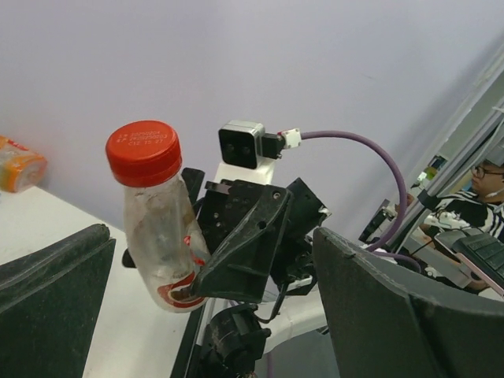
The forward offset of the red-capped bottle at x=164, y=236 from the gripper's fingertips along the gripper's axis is 30 millimeters.
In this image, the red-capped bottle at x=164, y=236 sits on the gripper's left.
